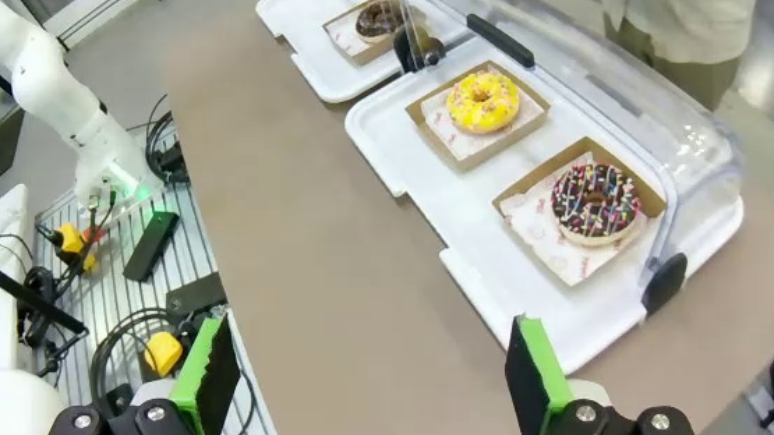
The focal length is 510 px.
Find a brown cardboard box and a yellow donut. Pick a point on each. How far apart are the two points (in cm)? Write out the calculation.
Brown cardboard box: pixel (413, 108), depth ≈ 65.8 cm
Yellow donut: pixel (481, 103), depth ≈ 60.6 cm
Difference across the image ≈ 7.9 cm
Depth difference = 65.8 - 60.6 = 5.2 cm
Straight-line distance = √(difference across the image² + depth difference²) = √(7.9² + 5.2²) = 9.5 cm
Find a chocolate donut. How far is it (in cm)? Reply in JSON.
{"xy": [596, 204], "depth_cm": 47.0}
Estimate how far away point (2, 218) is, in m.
1.068
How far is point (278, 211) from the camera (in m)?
0.670
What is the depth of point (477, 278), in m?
0.503
